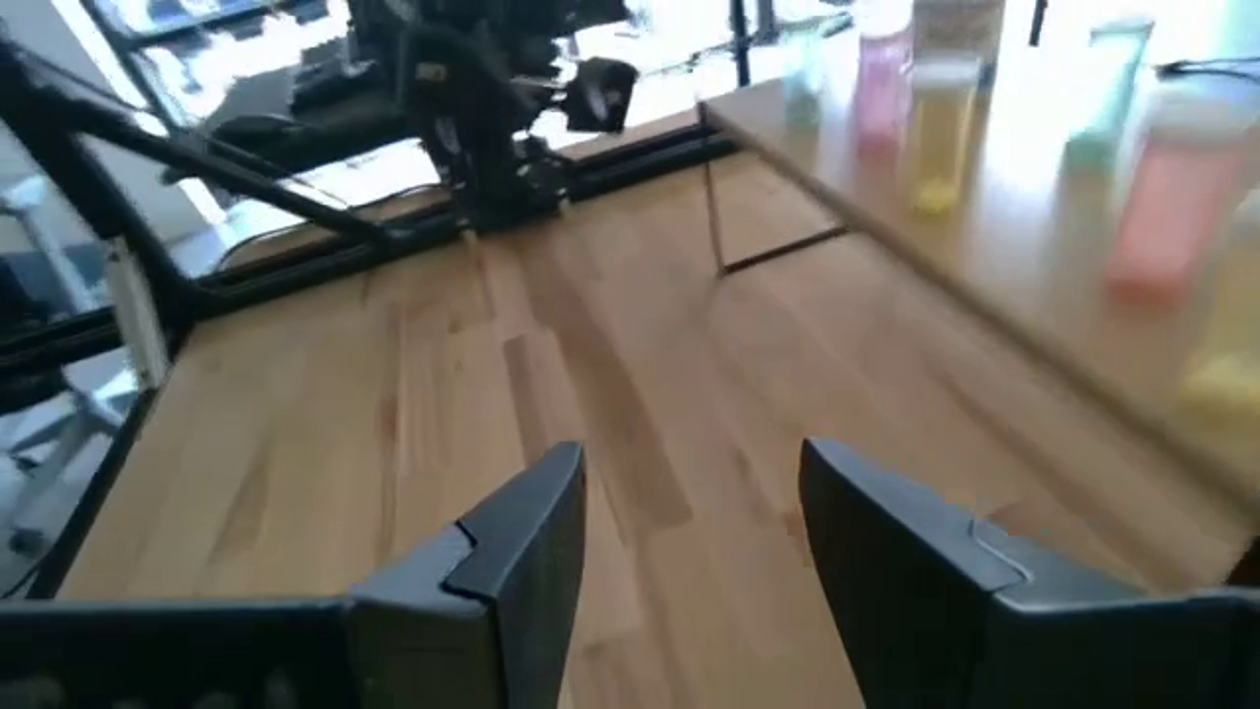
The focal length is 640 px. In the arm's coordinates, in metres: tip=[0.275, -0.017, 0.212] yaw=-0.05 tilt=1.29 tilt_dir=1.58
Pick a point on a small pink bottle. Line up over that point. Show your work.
Small pink bottle: at (1178, 205)
Going straight down, the gripper lands: below the picture
Offset right in the picture ≈ 0.166 m
Offset up in the picture ≈ 0.124 m
Picture right, in the arm's axes = (cos(yaw), sin(yaw)) = (cos(-0.05), sin(-0.05)) = (0.999, -0.050)
Picture up, in the arm's axes = (-sin(yaw), cos(yaw)) = (0.050, 0.999)
Move = offset right × picture right + offset up × picture up = 0.166 × (0.999, -0.050) + 0.124 × (0.050, 0.999) = (0.172, 0.116) m
Target = tip + move = (0.275, -0.017) + (0.172, 0.116) = (0.447, 0.099) m
Length of the move = √(0.172² + 0.116²) = 0.207 m
Lined up to begin with (within 0.02 m)? 0.207 ≥ 0.02, so no
